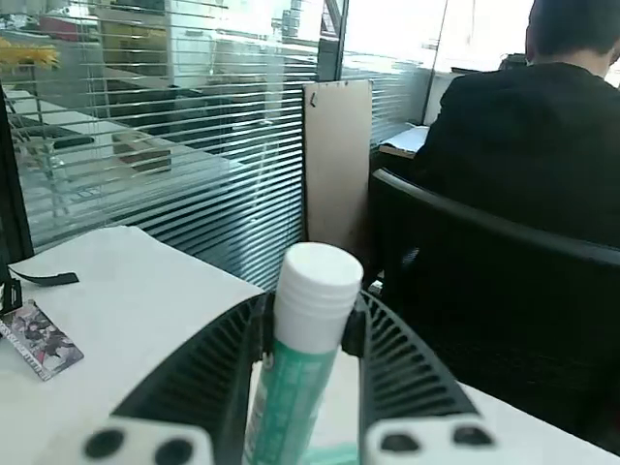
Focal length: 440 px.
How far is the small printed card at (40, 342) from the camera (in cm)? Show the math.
Physical span ≈ 9.7 cm
Edge pixels: (13, 311), (64, 369)
Apparent span = √((64 - 13)² + (369 - 311)²) = 77 px
Depth = focal length · physical span / apparent span = 440 · 9.7 / 77 = 55.4 cm
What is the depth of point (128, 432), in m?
0.07
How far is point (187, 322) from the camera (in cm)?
61.4
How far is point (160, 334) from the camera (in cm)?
58.6
